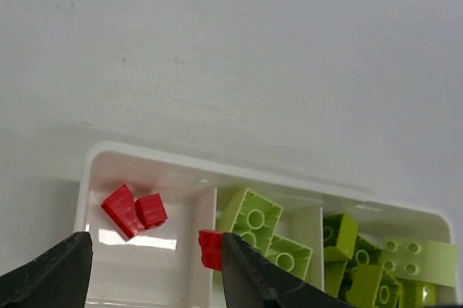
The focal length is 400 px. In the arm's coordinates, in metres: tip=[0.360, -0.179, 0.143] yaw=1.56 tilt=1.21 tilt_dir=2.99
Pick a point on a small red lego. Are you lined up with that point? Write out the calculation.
Small red lego: at (119, 204)
Going straight down, the gripper lands at: (104, 276)
Error right in the picture ≈ 0.005 m
Error up in the picture ≈ 0.046 m
Picture right, in the arm's axes = (cos(yaw), sin(yaw)) = (cos(1.56), sin(1.56)) = (0.011, 1.000)
Picture up, in the arm's axes = (-sin(yaw), cos(yaw)) = (-1.000, 0.011)
Move = error right × picture right + error up × picture up = 0.005 × (0.011, 1.000) + 0.046 × (-1.000, 0.011) = (-0.046, 0.006) m
Target = tip + move = (0.360, -0.179) + (-0.046, 0.006) = (0.314, -0.173) m
Length of the move = √((-0.046)² + 0.006²) = 0.046 m
Lined up (within 0.02 m)? 0.046 ≥ 0.02, so no
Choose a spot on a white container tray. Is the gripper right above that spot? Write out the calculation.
White container tray: at (150, 277)
Going straight down, the gripper lands at: (104, 276)
Error right in the picture ≈ 0.032 m
Error up in the picture ≈ 0.000 m
Picture right, in the arm's axes = (cos(yaw), sin(yaw)) = (cos(1.56), sin(1.56)) = (0.011, 1.000)
Picture up, in the arm's axes = (-sin(yaw), cos(yaw)) = (-1.000, 0.011)
Move = error right × picture right + error up × picture up = 0.032 × (0.011, 1.000) + 0.000 × (-1.000, 0.011) = (0.000, 0.032) m
Target = tip + move = (0.360, -0.179) + (0.000, 0.032) = (0.360, -0.147) m
Length of the move = √(0.000² + 0.032²) = 0.032 m
Lined up (within 0.02 m)? 0.032 ≥ 0.02, so no
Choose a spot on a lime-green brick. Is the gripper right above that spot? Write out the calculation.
Lime-green brick: at (339, 227)
Going straight down, the gripper lands at: (104, 276)
Error right in the picture ≈ 0.171 m
Error up in the picture ≈ 0.037 m
Picture right, in the arm's axes = (cos(yaw), sin(yaw)) = (cos(1.56), sin(1.56)) = (0.011, 1.000)
Picture up, in the arm's axes = (-sin(yaw), cos(yaw)) = (-1.000, 0.011)
Move = error right × picture right + error up × picture up = 0.171 × (0.011, 1.000) + 0.037 × (-1.000, 0.011) = (-0.035, 0.171) m
Target = tip + move = (0.360, -0.179) + (-0.035, 0.171) = (0.325, -0.008) m
Length of the move = √((-0.035)² + 0.171²) = 0.175 m
Lined up (within 0.02 m)? 0.175 ≥ 0.02, so no
